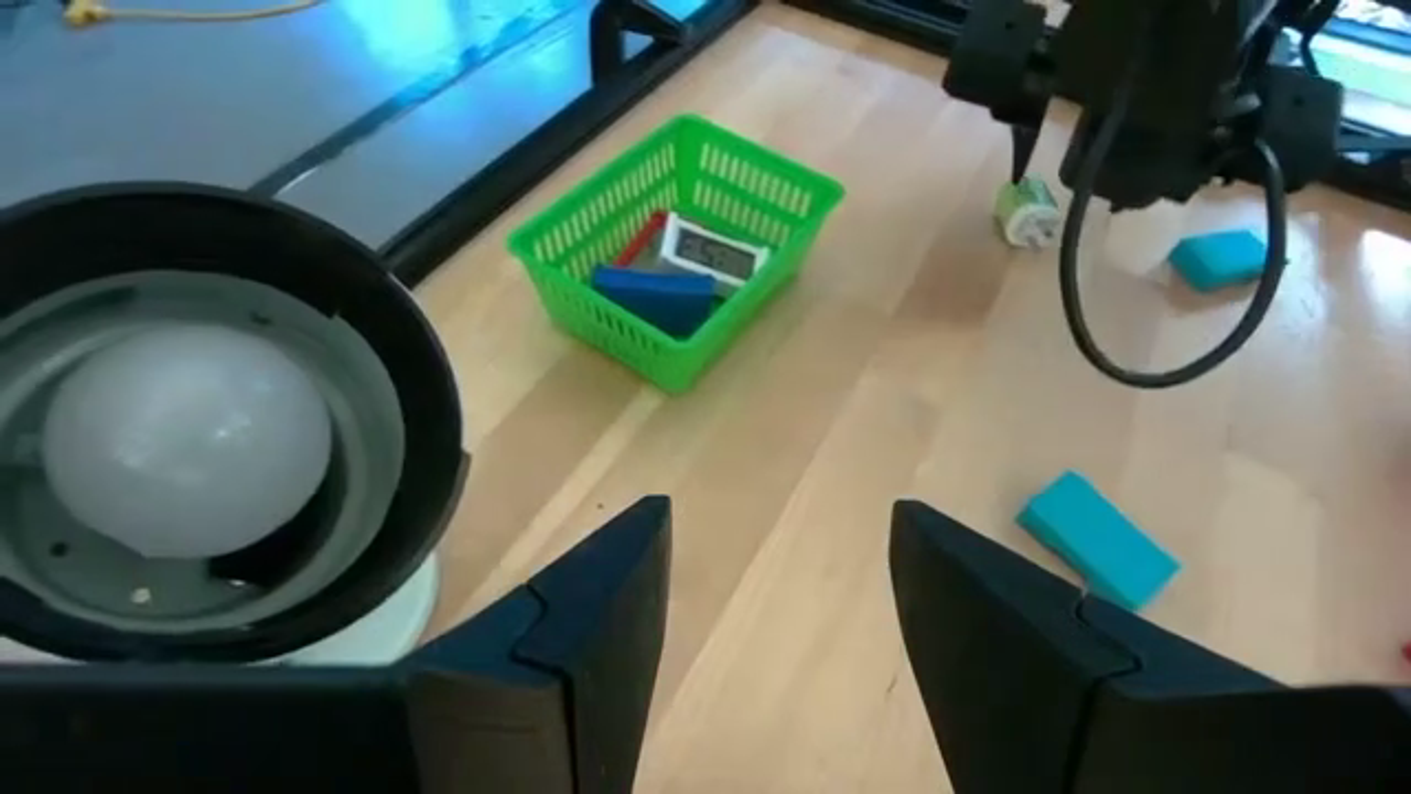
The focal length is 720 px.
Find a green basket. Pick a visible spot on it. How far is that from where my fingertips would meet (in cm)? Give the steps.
Where the fingertips would meet: pixel (778, 529), depth ≈ 11.0 cm
Green basket: pixel (697, 173), depth ≈ 43.6 cm
Ahead = object depth - fingertip depth = 43.6 - 11.0 = 32.6 cm
Right of the fingertips ≈ -1.9 cm
Down from the fingertips ≈ -16.1 cm
Straight-line distance = √(ahead² + right² + down²) = √(32.6² + (-1.9)² + (-16.1)²) = 36.4 cm
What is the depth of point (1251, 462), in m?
0.373
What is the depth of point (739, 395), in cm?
37.4
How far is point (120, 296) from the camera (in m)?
0.171
